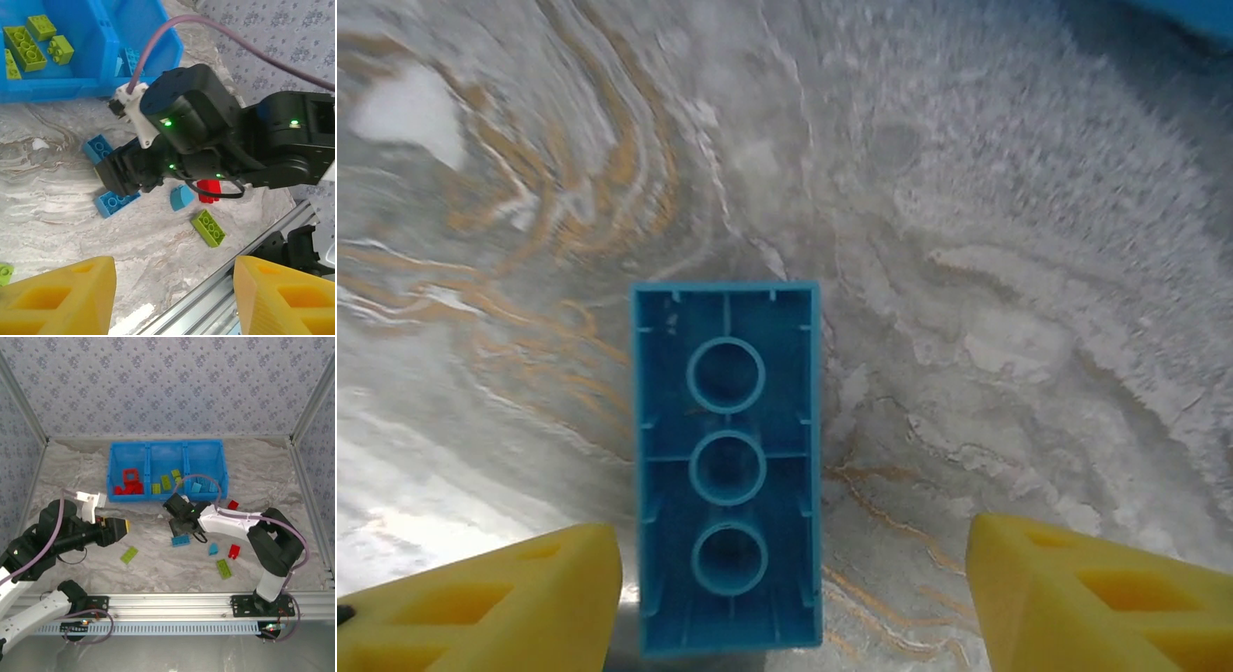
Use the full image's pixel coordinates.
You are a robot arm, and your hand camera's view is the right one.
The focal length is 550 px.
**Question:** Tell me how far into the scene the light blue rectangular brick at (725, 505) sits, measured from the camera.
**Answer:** 3.7 inches

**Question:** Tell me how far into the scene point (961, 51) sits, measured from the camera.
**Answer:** 4.6 inches

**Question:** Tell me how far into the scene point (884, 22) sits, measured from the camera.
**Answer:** 4.5 inches

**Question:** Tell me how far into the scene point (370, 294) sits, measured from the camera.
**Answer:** 4.3 inches

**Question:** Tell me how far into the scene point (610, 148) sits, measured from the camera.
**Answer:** 4.4 inches

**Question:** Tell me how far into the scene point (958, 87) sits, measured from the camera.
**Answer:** 4.6 inches

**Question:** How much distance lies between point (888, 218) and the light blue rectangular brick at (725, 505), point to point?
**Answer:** 2.6 inches

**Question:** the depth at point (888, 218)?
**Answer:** 4.6 inches

